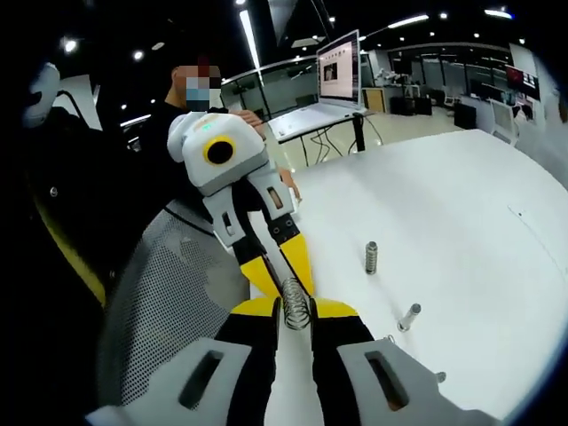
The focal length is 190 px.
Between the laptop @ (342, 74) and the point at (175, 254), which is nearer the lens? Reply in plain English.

In the comparison between the point at (175, 254) and the laptop @ (342, 74), the closer to the camera is the point at (175, 254).

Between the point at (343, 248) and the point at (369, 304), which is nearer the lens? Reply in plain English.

In the comparison between the point at (369, 304) and the point at (343, 248), the closer to the camera is the point at (369, 304).

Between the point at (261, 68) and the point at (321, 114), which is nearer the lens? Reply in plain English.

In the comparison between the point at (321, 114) and the point at (261, 68), the closer to the camera is the point at (321, 114).

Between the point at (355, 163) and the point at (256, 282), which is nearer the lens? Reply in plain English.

In the comparison between the point at (256, 282) and the point at (355, 163), the closer to the camera is the point at (256, 282).

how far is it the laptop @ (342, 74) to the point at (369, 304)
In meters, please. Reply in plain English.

The distance separating the laptop @ (342, 74) and the point at (369, 304) is roughly 0.589 m.

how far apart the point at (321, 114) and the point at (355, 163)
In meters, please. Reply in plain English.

The point at (321, 114) and the point at (355, 163) are 0.179 m apart.

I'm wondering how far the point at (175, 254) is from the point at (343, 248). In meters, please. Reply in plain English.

The point at (343, 248) and the point at (175, 254) sit about 0.259 m from each other.

